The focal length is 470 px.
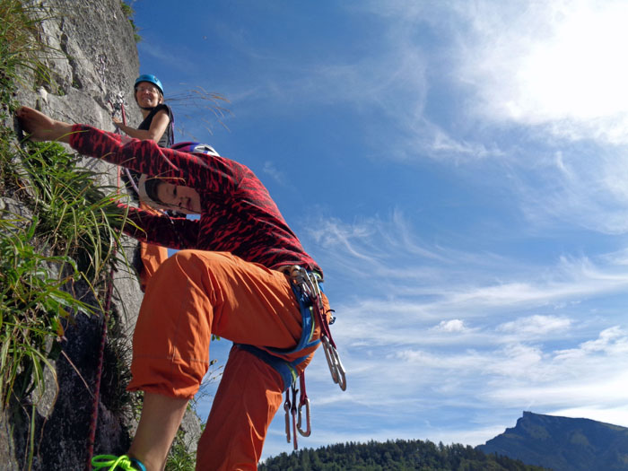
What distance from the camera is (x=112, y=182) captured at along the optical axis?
335 centimetres

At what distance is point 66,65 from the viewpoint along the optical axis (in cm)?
361

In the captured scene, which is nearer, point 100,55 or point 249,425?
point 249,425

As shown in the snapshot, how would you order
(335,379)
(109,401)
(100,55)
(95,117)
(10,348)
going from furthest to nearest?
(100,55), (95,117), (109,401), (335,379), (10,348)

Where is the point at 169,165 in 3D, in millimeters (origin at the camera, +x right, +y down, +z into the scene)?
(-714, -345, 2293)

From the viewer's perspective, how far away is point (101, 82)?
430 cm

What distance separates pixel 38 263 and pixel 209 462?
1153 millimetres

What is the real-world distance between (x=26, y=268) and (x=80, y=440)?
3.12 feet

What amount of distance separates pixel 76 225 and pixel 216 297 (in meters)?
0.86

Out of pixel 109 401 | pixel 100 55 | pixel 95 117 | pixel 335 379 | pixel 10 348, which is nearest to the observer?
pixel 10 348

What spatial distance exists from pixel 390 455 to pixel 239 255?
81951mm

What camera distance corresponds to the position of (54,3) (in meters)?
3.72

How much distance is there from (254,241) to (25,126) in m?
1.40

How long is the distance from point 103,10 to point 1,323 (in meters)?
4.23

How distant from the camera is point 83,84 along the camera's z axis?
378 centimetres

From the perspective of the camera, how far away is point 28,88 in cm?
271

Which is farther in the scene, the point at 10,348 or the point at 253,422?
the point at 253,422

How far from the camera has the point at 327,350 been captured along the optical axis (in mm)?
2254

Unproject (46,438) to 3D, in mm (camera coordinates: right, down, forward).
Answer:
(-1147, 868, 1992)

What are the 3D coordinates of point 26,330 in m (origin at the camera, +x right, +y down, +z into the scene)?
(-1.08, 0.36, 1.75)

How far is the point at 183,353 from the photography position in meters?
1.60

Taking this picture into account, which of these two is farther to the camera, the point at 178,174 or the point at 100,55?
the point at 100,55

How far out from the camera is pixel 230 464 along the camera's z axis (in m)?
2.09
